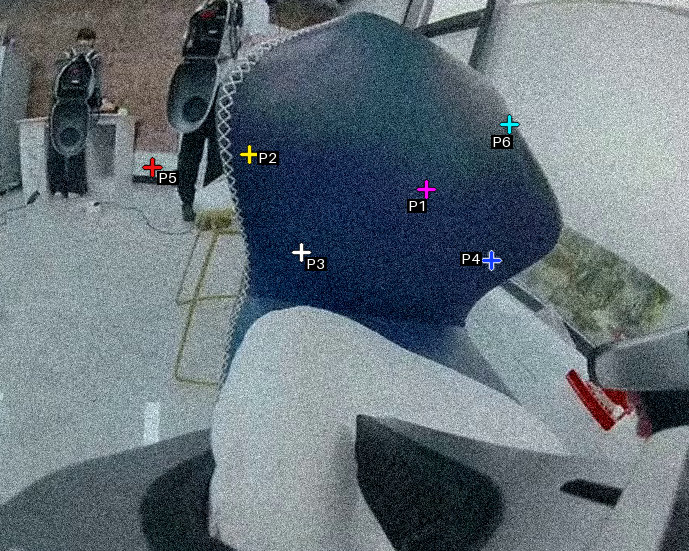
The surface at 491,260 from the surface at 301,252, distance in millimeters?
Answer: 269 mm
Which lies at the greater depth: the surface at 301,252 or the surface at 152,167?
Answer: the surface at 152,167
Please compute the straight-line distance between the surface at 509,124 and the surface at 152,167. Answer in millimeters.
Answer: 3420 mm
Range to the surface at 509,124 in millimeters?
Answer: 272 mm
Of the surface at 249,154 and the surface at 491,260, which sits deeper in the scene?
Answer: the surface at 491,260
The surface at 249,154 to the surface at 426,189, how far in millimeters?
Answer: 185 mm
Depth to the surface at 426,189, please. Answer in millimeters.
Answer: 259 mm
